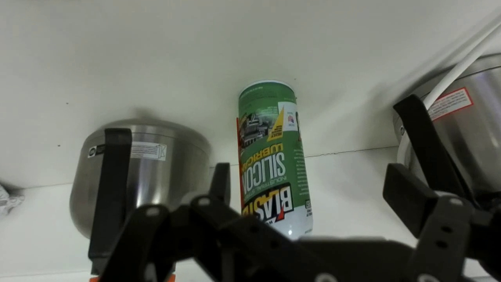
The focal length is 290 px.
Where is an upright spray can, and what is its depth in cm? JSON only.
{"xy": [270, 160], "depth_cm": 25.7}
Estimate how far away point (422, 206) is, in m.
0.126
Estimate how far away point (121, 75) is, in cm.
28.1
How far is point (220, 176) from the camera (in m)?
0.138
